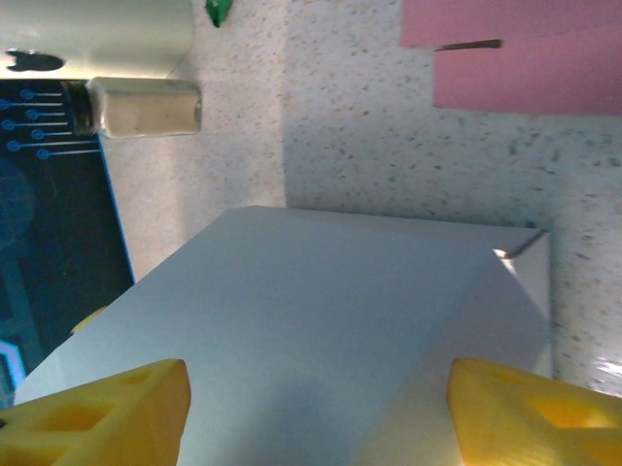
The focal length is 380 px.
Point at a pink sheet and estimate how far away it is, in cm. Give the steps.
Location: (565, 73)
Edges: (527, 39), (527, 112)
Apparent size = 112 - 39 = 73 px
Real size ≈ 2.5 cm
Depth = focal length × real size / apparent size = 380 × 2.5 / 73 = 13.0 cm
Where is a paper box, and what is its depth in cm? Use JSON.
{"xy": [312, 322], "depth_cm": 12.9}
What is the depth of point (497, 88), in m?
0.147
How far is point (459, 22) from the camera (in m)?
0.144
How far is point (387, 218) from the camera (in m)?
0.195
